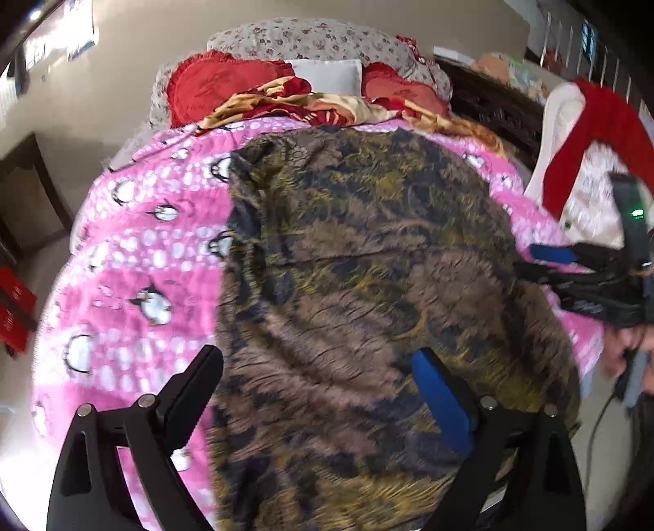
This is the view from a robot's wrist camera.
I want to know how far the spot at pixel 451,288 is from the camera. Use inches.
10.0

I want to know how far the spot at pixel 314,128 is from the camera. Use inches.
14.4

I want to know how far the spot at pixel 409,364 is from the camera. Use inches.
8.1

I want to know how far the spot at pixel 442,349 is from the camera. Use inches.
8.4

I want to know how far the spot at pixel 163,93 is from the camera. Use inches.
23.7

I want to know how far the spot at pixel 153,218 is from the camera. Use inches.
10.8

